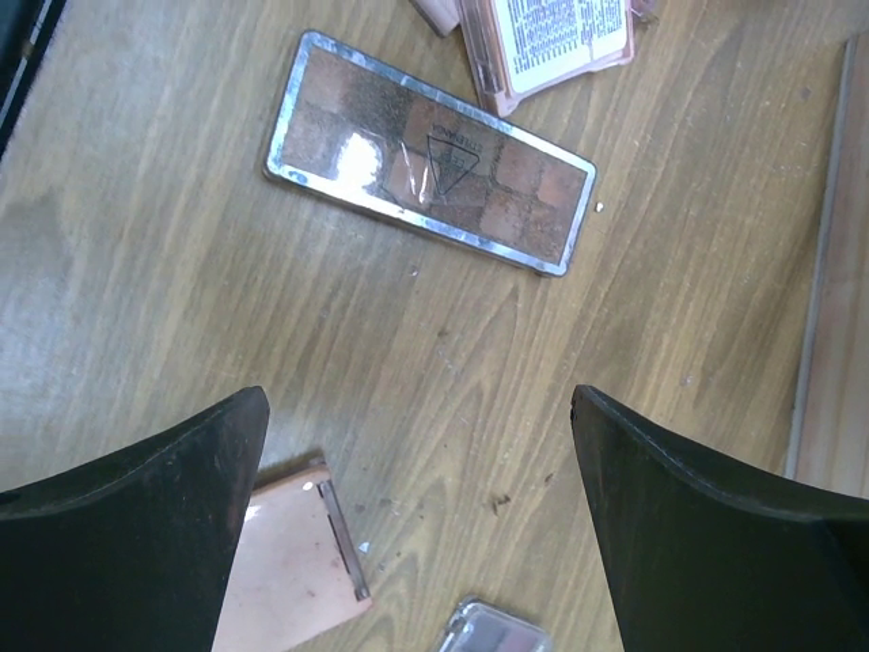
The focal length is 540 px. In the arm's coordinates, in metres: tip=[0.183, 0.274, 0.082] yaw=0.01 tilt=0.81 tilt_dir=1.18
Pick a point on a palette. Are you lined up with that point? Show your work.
Palette: at (370, 136)
Spot straight below the gripper: (356, 356)
Error right in the image ~ 0.006 m
Error up in the image ~ 0.083 m
Image right, in the arm's axes = (cos(yaw), sin(yaw)) = (cos(0.01), sin(0.01)) = (1.000, 0.010)
Image up, in the arm's axes = (-sin(yaw), cos(yaw)) = (-0.010, 1.000)
Move = error right * image right + error up * image up = 0.006 * (1.000, 0.010) + 0.083 * (-0.010, 1.000) = (0.005, 0.083) m
New position = tip + move = (0.183, 0.274) + (0.005, 0.083) = (0.188, 0.357) m
Length of the move = sqrt(0.005**2 + 0.083**2) = 0.083 m
Lined up (within 0.02 m)? 0.083 >= 0.02, so no
